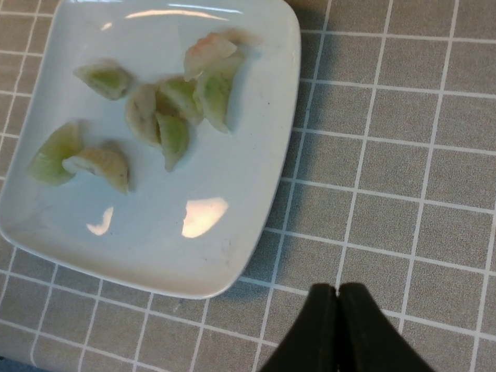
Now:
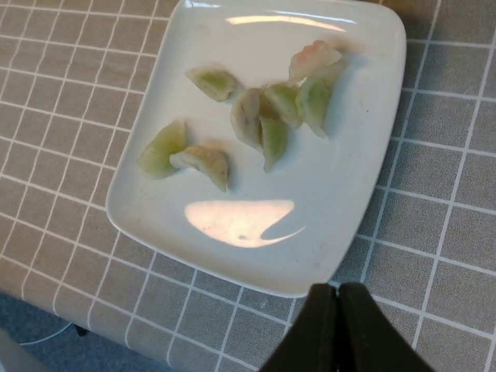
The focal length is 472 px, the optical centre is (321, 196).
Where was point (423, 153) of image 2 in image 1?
[326, 142]
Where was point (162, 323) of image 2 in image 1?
[70, 337]
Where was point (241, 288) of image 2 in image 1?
[151, 294]
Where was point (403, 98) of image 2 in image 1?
[302, 89]
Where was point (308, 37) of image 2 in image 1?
[202, 30]
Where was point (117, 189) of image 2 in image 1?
[7, 200]
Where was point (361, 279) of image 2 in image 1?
[274, 273]
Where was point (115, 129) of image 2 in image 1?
[3, 136]
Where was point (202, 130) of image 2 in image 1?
[96, 131]
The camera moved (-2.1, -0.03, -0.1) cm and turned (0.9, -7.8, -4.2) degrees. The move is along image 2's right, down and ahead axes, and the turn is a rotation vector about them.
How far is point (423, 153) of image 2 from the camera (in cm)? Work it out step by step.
Match in image 1: (326, 142)
Lens distortion: small
Corrected for the turn = (326, 142) rotated by (-0.9, 7.8, 4.2) degrees = (394, 152)
Parallax in x = 394 - 423 = -29 px
Pixels from centre = 394 - 321 = 73 px
Depth = (focal length * move right - pixels from centre * move ahead) / parallax = (472 * (-2.1) - 73 * (-0.1)) / (-29) = (-991.2 - (-7.3)) / (-29) = -983.9 / (-29) = 33.9 cm
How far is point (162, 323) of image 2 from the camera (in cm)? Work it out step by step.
Match in image 1: (70, 337)
Lens distortion: small
Corrected for the turn = (70, 337) rotated by (-0.9, 7.8, 4.2) degrees = (137, 321)
Parallax in x = 137 - 162 = -25 px
Pixels from centre = 137 - 321 = -184 px
Depth = (focal length * move right - pixels from centre * move ahead) / parallax = (472 * (-2.1) - (-184) * (-0.1)) / (-25) = (-991.2 - 18.4) / (-25) = -1009.6 / (-25) = 40.4 cm
